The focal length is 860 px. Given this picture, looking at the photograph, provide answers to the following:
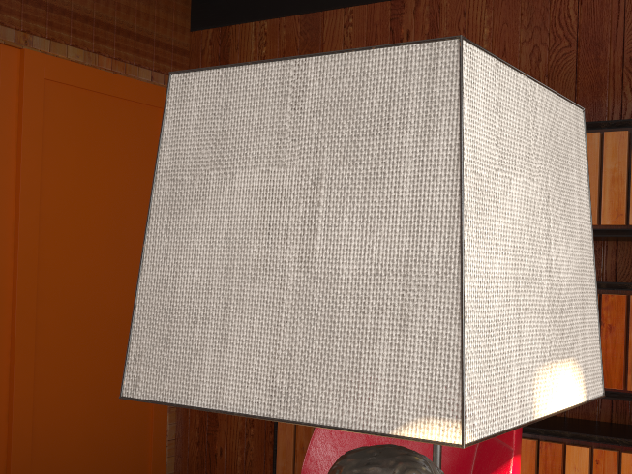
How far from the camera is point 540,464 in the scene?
2867 mm

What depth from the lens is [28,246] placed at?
11.8ft

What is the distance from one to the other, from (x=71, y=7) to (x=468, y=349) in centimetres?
356

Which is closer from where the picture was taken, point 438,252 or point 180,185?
point 438,252

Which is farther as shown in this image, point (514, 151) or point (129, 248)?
point (129, 248)

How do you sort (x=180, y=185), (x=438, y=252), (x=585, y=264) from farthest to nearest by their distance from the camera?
1. (x=585, y=264)
2. (x=180, y=185)
3. (x=438, y=252)

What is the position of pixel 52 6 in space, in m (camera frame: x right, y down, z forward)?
(-1.08, -0.95, 3.69)

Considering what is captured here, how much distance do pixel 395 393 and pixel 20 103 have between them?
3325 mm

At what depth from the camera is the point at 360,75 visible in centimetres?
63

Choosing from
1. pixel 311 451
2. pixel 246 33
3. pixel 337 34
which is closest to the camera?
pixel 311 451

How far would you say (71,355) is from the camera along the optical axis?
12.4 feet

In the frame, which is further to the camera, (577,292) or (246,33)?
(246,33)

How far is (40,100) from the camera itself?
3.65 meters

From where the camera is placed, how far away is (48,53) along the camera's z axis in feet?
12.1

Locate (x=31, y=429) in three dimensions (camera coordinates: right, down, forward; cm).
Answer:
(-117, 80, 360)

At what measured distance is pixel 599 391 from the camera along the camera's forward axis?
789mm

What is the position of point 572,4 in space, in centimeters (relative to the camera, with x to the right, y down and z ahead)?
(97, -88, 323)

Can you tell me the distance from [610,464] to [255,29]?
254cm

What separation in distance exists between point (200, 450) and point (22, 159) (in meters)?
1.60

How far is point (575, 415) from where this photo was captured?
123 inches

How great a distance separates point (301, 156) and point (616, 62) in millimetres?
2768

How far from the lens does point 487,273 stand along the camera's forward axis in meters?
0.59

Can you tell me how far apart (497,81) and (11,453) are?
11.0 ft
